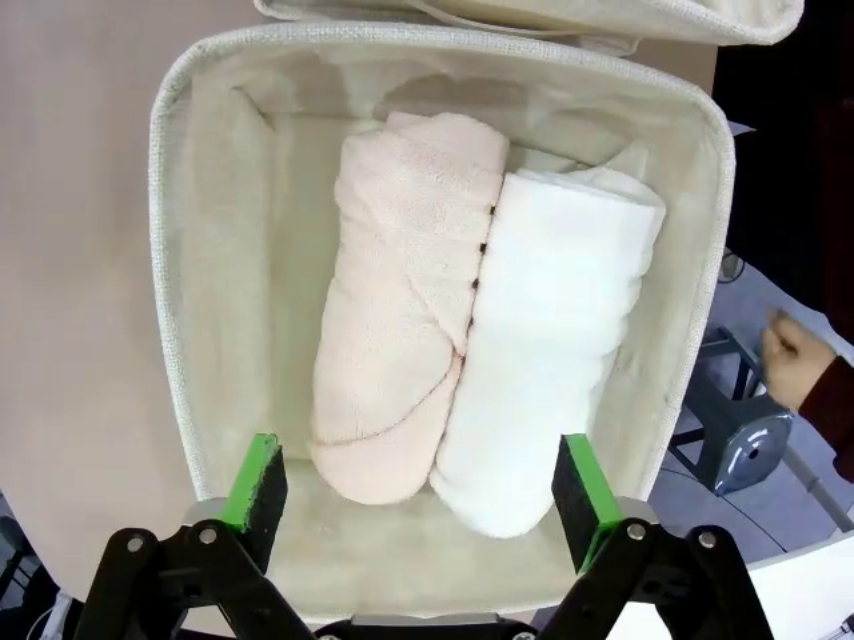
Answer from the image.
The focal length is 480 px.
### Moving the pale pink towel at (402,295) horizontally to reach the white towel at (554,335): right or left?
Right

### The pale pink towel at (402,295) wider than 30 millimeters? True or false?
True

